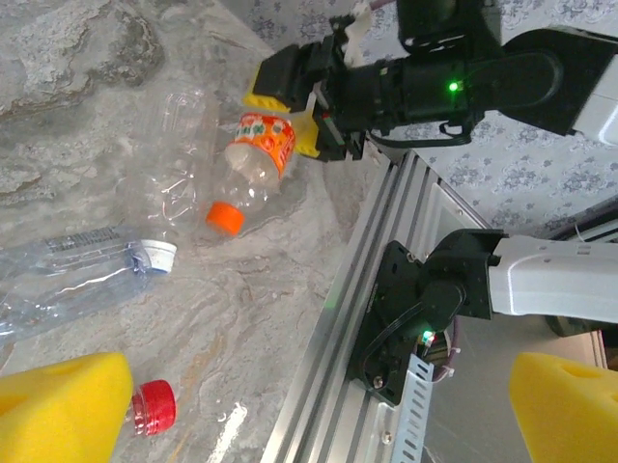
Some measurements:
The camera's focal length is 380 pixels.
Which horizontal direction in the frame should the gripper slide to line up with the orange label?
=> left
Camera-relative depth: does the bottle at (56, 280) move closer or farther to get to the orange label?
=> farther
Given that the orange label won't move, must the bottle go left or right to reach it?
=> right
Take the bottle as the reference point: in the frame, is the orange label up or down from it?
=> up
